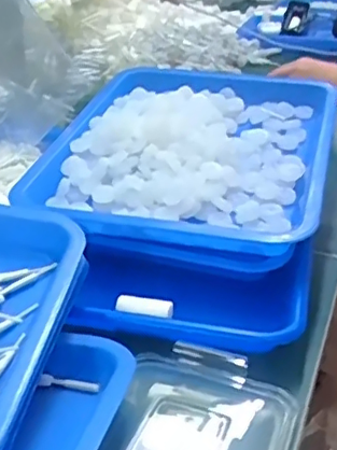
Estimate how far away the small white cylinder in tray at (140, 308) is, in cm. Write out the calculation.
Edges: (115, 302), (173, 310)
Real size ≈ 4.3 cm
Size in the image = √((173 - 115)² + (310 - 302)²) = 59 px
Focal length ≈ 630 px
Depth = focal length · real size / size in the image = 630 · 4.3 / 59 = 45.9 cm
